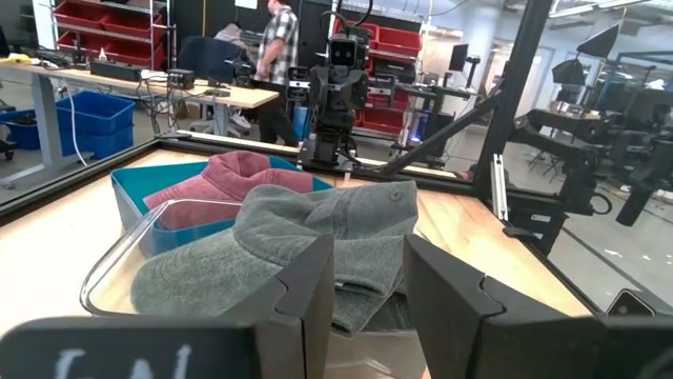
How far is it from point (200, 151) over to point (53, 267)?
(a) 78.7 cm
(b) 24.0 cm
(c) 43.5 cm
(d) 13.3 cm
(c)
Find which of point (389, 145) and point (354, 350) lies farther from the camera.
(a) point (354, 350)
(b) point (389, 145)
(b)
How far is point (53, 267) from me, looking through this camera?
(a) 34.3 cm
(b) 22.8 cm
(a)
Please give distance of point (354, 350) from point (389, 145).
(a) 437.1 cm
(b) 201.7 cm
(a)
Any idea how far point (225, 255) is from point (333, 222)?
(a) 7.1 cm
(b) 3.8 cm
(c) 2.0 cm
(a)
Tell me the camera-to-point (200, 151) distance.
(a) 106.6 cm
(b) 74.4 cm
(b)
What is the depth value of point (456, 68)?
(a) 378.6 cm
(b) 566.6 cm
(a)
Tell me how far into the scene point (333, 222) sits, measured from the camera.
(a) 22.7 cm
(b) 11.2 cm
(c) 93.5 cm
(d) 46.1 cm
(a)
